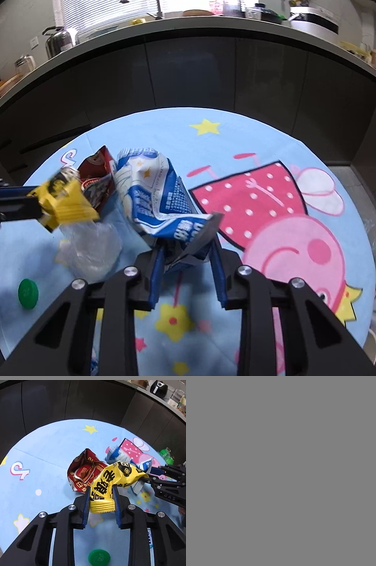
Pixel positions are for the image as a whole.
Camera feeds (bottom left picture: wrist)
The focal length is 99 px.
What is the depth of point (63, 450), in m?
0.23
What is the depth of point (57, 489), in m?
0.17
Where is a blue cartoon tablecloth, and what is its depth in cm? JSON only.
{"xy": [48, 447], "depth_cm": 21.8}
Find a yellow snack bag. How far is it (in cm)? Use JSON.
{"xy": [112, 481], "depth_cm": 12.3}
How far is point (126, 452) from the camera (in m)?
0.29
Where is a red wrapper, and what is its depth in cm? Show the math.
Location: (83, 474)
Edges: (70, 485), (96, 456)
Size in the image = √((96 - 70)² + (485 - 456)²) = 39 px
Actual size ≈ 7.0 cm
Distance from the camera = focal length × actual size / size in the image = 99 × 7.0 / 39 = 17.8 cm
